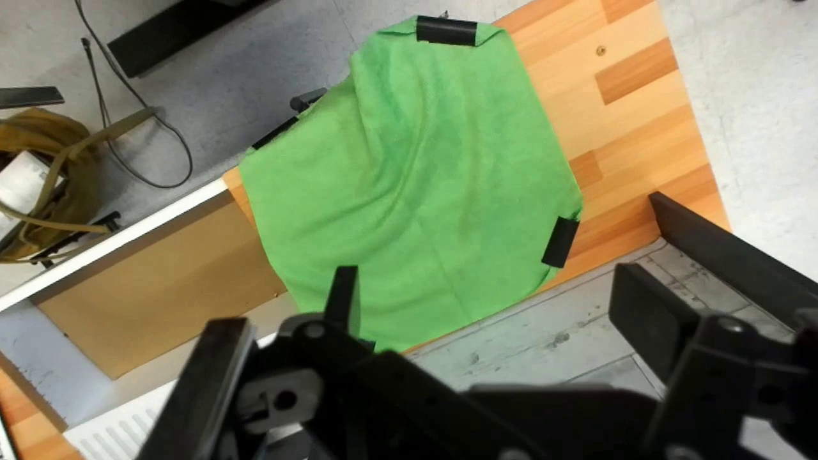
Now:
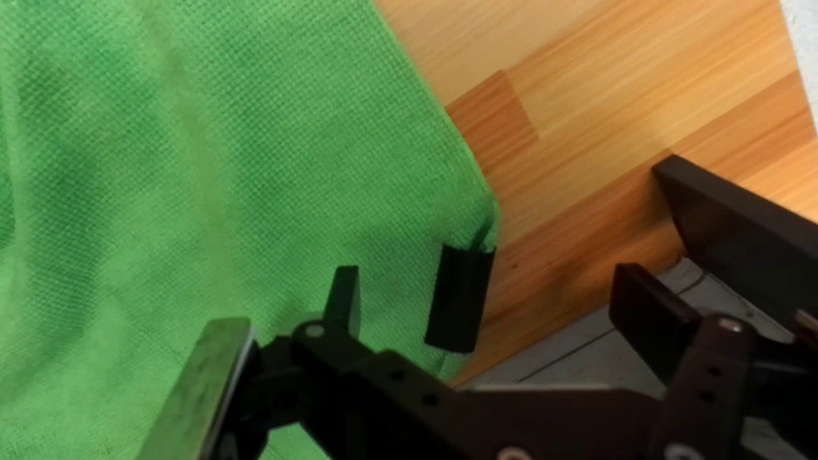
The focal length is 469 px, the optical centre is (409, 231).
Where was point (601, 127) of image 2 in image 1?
[629, 176]
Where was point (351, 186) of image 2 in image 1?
[525, 187]
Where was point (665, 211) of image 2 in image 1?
[653, 214]
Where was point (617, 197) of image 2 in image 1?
[633, 205]
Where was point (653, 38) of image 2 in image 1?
[652, 145]
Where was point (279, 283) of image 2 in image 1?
[482, 226]
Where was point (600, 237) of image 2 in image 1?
[625, 222]
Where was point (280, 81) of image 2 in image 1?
[509, 144]
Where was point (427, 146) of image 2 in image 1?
[559, 175]
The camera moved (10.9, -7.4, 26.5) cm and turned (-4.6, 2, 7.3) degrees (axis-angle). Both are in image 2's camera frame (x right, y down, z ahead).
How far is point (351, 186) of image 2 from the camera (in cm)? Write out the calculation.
Same point in image 1: (525, 187)
Lens distortion: small
Without the rotation = (525, 187) rotated by (4.6, -2, -7.3) degrees = (500, 136)
Disparity in x = 500 - 351 = 149 px
Pixels from centre = 500 - 409 = 91 px
Depth = (focal length × move right - pixels from centre × move ahead) / disparity = (469 × 10.9 - 91 × 26.5) / 149 = (5112.1 - 2411.5) / 149 = 2700.6 / 149 = 18.1 cm
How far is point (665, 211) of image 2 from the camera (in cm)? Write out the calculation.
Same point in image 1: (653, 214)
Lens distortion: small
Without the rotation = (653, 214) rotated by (4.6, -2, -7.3) degrees = (628, 147)
Disparity in y = 147 - 211 = -64 px
Pixels from centre = 147 - 231 = -84 px
Depth = (focal length × move down - pixels from centre × move ahead) / disparity = (469 × (-7.4) - (-84) × 26.5) / (-64) = (-3470.6 - (-2226)) / (-64) = -1244.6 / (-64) = 19.4 cm
